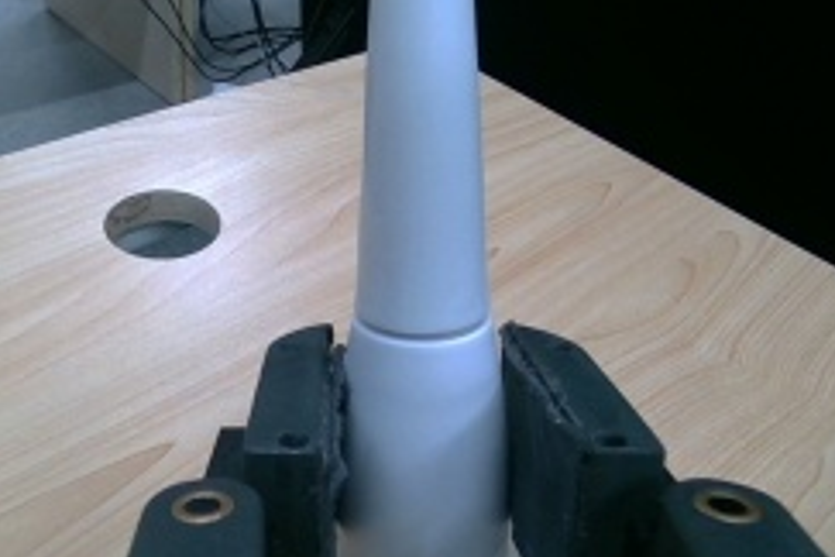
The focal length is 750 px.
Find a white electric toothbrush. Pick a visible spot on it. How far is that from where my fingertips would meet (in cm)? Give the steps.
Where the fingertips would meet: at (404, 397), depth ~ 11.4 cm
White electric toothbrush: at (424, 517), depth ~ 9.1 cm
Forward = object depth - fingertip depth = 9.1 - 11.4 = -2.3 cm
Right of the fingertips ~ 0.1 cm
Down from the fingertips ~ 1.3 cm
Straight-line distance = sqrt(forward**2 + right**2 + down**2) = sqrt((-2.3)**2 + 0.1**2 + 1.3**2) = 2.6 cm
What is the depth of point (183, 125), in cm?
38.2
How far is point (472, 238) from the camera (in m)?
0.088
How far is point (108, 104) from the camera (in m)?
1.540
